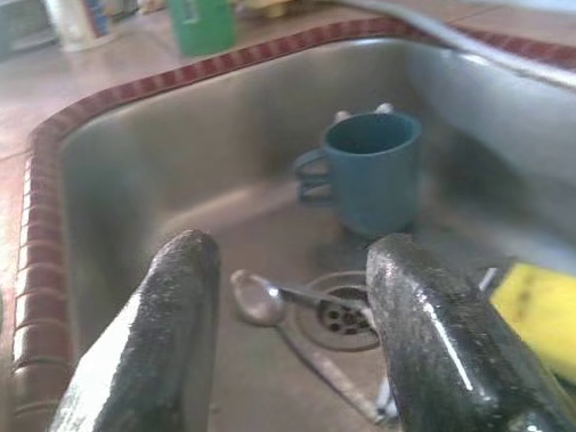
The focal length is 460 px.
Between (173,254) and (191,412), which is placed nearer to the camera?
(191,412)

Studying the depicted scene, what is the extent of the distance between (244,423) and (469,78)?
30.2 centimetres

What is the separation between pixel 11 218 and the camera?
0.788 feet

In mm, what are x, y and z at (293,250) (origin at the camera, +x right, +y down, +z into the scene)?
(5, 32, 432)

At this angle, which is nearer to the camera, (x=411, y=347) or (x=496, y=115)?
(x=411, y=347)

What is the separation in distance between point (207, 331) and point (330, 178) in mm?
351

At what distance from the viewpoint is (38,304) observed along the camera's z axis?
7.00 inches

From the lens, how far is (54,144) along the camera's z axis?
1.132 feet

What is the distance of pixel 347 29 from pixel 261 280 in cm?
26.1

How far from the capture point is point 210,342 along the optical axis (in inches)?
2.86

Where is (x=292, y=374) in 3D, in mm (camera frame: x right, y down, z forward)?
(3, 113, 325)

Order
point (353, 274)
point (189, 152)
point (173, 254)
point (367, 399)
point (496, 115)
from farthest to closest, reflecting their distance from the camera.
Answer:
point (189, 152) > point (353, 274) > point (496, 115) > point (367, 399) > point (173, 254)

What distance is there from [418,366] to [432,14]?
1.422 ft

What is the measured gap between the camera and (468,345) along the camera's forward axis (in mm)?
62

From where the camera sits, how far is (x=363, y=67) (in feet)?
1.485

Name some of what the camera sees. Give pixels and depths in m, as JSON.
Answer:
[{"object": "mug", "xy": [371, 185], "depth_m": 0.389}, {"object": "spoon", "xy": [258, 299], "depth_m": 0.388}]

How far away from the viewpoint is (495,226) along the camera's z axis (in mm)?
387

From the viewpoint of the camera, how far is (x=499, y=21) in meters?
0.381
